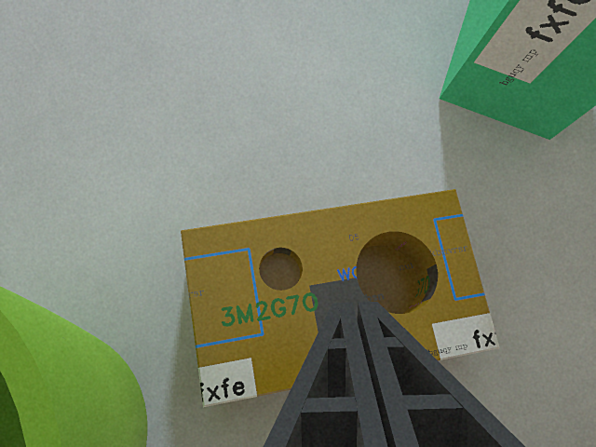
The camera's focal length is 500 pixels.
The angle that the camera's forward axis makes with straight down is 16 degrees.
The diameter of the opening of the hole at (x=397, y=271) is 24 mm.
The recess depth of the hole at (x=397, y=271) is 19 mm.
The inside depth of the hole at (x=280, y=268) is 8 mm.
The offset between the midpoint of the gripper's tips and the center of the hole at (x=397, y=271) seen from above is 31 mm.
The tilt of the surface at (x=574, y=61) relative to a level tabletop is 90 degrees.
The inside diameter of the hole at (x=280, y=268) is 12 mm.
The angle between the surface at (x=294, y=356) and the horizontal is 0 degrees.
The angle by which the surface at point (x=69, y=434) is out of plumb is 2 degrees.
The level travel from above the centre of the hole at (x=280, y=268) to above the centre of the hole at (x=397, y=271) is 34 mm.
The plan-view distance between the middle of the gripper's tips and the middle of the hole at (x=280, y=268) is 22 mm.
